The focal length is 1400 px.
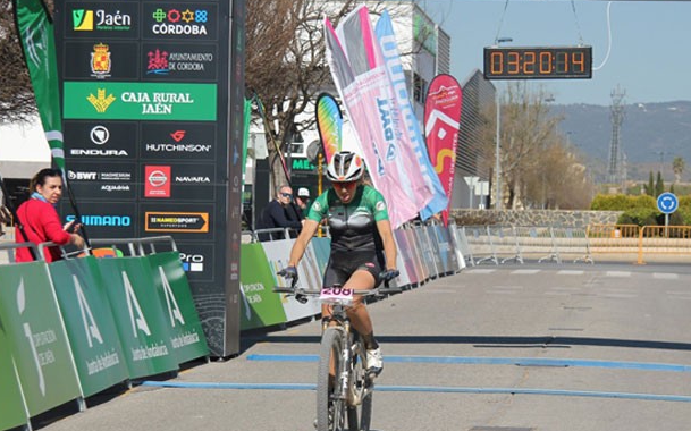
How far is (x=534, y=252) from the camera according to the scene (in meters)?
49.1

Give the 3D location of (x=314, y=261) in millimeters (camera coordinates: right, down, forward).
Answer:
(-492, 738, 22532)

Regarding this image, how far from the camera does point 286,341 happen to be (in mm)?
17518

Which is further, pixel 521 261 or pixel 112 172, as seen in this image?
pixel 521 261

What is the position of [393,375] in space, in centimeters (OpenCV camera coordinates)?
(46, 155, 1358)

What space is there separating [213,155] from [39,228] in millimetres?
3365

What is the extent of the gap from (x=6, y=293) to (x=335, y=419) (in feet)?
9.40

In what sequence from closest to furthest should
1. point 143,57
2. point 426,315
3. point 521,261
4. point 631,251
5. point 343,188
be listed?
point 343,188 → point 143,57 → point 426,315 → point 521,261 → point 631,251

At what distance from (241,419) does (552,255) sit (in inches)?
1484

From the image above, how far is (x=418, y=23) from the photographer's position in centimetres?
6430

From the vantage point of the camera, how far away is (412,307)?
23187mm

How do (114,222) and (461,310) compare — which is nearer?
(114,222)

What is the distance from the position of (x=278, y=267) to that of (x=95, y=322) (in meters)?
8.36

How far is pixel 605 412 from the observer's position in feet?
37.1

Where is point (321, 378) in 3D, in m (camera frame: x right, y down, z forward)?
(-0.14, 0.99, 8.53)

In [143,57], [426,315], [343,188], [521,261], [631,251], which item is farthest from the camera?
[631,251]

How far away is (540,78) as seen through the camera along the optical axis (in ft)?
67.0

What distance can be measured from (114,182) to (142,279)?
2.39 metres

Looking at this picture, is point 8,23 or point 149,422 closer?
point 149,422

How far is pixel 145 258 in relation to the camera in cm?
1346

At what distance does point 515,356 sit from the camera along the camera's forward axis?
15.5 metres

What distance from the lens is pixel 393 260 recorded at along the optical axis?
375 inches

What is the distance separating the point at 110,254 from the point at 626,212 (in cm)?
5914
